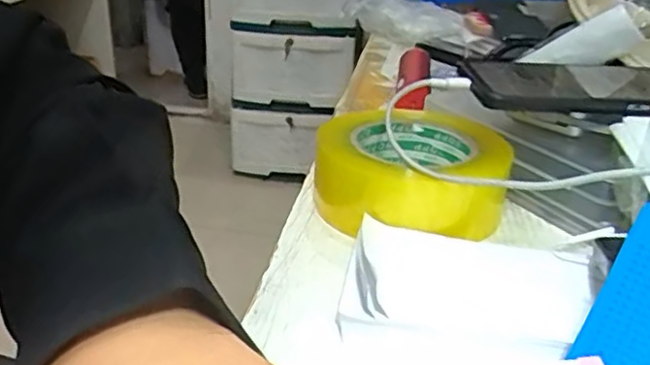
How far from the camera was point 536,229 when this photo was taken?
45.8 cm

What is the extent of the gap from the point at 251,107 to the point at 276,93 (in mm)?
100

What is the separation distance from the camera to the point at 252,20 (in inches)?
88.28

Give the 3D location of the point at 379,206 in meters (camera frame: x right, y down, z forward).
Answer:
(0.033, 0.014, 0.404)

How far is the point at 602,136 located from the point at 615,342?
21.1 cm

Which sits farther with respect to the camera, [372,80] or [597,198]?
[372,80]

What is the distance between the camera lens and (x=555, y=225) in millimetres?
445

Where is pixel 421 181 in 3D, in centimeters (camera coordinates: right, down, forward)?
(5.6, -0.1, 38.4)

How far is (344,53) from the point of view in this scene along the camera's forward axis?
214.9 cm

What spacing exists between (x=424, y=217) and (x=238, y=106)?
2060 millimetres

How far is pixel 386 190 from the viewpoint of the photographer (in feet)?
1.303

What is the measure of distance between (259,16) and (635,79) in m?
1.852

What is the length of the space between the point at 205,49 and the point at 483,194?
259.2 centimetres

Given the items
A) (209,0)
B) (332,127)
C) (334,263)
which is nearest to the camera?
(334,263)

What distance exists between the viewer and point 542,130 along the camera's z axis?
18.42 inches

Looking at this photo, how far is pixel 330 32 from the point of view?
7.119ft

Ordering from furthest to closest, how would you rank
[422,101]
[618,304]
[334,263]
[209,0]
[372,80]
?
[209,0] > [372,80] > [422,101] > [334,263] > [618,304]

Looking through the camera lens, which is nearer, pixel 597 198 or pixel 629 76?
pixel 597 198

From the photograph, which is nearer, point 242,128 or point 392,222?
point 392,222

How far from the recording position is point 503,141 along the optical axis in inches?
17.52

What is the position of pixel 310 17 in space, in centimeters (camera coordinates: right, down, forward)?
(-4.6, -53.8, 217.7)

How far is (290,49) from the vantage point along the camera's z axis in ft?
7.436

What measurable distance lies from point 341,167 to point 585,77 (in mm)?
208
